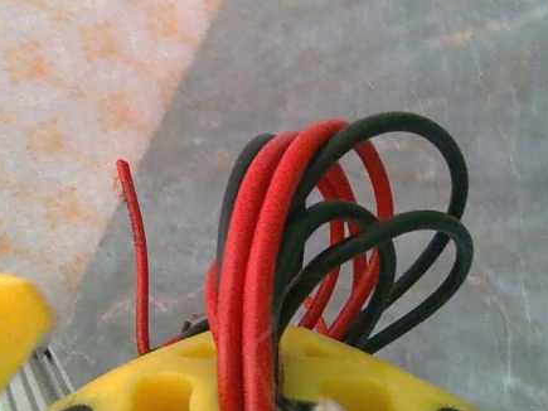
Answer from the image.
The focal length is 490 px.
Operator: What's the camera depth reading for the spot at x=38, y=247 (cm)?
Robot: 62.9 cm.
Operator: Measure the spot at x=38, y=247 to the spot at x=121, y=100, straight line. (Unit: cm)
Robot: 21.9 cm.
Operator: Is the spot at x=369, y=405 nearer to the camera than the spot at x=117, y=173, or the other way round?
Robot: The spot at x=369, y=405.
